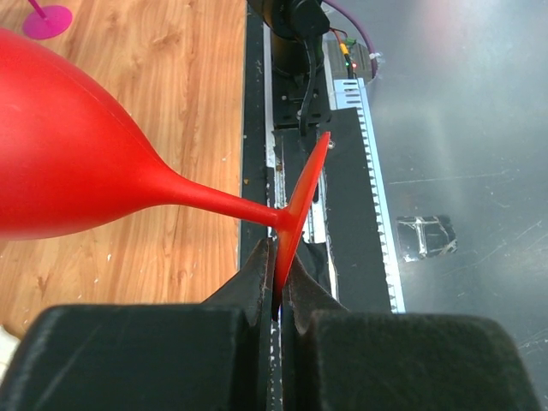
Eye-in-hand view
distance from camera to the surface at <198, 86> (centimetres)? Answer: Roughly 44.0 centimetres
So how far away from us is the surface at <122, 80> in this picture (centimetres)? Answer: Roughly 45.2 centimetres
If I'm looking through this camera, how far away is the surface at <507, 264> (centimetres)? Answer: Roughly 32.7 centimetres
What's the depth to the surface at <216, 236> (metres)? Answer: Roughly 0.354 metres
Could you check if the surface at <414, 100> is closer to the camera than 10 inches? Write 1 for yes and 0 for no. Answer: 0
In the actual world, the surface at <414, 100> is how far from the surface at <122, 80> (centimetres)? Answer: Roughly 38.7 centimetres
